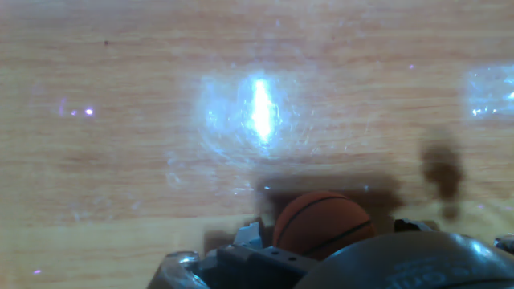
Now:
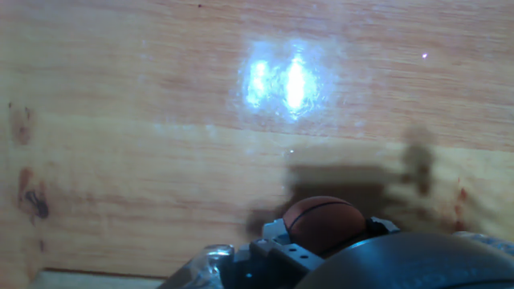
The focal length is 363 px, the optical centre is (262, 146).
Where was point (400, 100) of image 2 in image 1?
[424, 141]
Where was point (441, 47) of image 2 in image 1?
[468, 58]
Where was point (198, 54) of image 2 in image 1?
[114, 114]
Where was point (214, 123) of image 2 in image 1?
[152, 214]
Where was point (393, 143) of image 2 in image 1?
[426, 205]
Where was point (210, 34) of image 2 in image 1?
[129, 82]
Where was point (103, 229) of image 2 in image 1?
out of view
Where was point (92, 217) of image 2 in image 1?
out of view
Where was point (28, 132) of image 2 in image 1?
out of view
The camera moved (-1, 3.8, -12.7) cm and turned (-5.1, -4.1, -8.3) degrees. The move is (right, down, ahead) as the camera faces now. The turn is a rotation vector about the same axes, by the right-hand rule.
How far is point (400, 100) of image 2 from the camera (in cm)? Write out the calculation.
Match in image 1: (424, 141)
Lens distortion: small
With the camera's turn undone = (424, 141) rotated by (5.1, 4.1, 8.3) degrees = (458, 134)
Disparity in x = 458 - 400 = 58 px
Pixels from centre = 458 - 262 = 196 px
Depth = (focal length * move right - pixels from centre * move ahead) / disparity = (363 * (-1) - 196 * (-12.7)) / 58 = (-363 - (-2489.2)) / 58 = 2126.2 / 58 = 36.7 cm
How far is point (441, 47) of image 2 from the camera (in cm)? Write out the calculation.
Match in image 1: (468, 58)
Lens distortion: small
With the camera's turn undone = (468, 58) rotated by (5.1, 4.1, 8.3) degrees = (523, 53)
Disparity in x = 523 - 441 = 82 px
Pixels from centre = 523 - 262 = 261 px
Depth = (focal length * move right - pixels from centre * move ahead) / disparity = (363 * (-1) - 261 * (-12.7)) / 82 = (-363 - (-3314.7)) / 82 = 2951.7 / 82 = 36.0 cm
